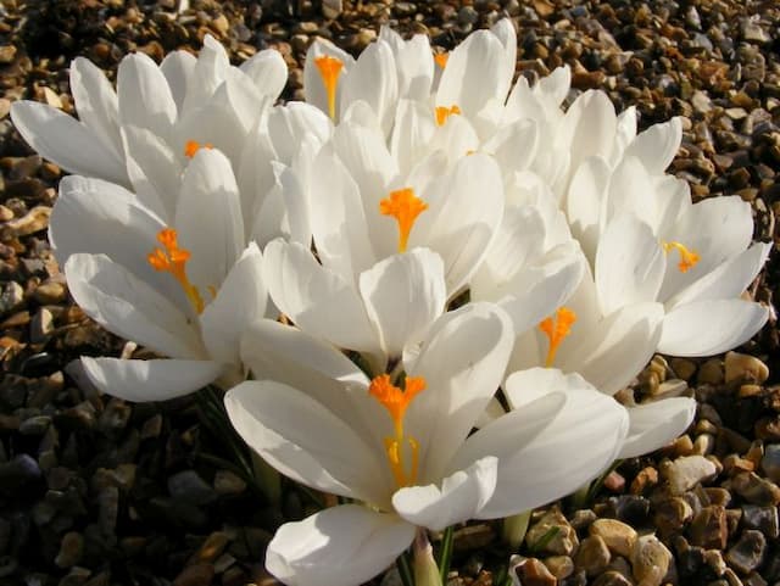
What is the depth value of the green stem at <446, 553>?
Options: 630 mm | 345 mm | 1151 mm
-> 345 mm
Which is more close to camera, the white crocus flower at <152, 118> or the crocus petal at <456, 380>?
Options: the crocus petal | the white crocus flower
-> the crocus petal
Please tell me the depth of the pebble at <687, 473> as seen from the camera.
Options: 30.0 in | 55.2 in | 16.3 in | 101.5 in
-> 16.3 in
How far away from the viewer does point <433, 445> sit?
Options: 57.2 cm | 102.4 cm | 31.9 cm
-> 31.9 cm
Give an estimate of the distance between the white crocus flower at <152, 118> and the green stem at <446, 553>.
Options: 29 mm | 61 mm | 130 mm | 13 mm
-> 130 mm
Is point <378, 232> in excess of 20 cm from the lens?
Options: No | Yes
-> Yes
